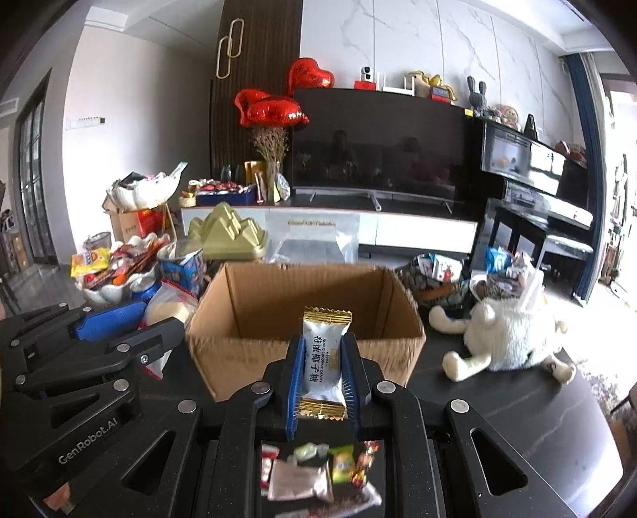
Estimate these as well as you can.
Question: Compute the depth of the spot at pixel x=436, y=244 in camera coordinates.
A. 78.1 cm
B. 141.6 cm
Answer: B

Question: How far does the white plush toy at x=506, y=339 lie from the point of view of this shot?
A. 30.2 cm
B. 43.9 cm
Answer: A

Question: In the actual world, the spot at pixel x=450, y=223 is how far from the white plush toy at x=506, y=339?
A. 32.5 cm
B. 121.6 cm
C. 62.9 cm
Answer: B

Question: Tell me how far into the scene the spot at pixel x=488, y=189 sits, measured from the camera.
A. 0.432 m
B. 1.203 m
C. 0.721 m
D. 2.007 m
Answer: B

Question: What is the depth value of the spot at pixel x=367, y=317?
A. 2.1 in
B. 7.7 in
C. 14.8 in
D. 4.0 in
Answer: C

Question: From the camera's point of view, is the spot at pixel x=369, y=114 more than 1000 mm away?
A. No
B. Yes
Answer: B

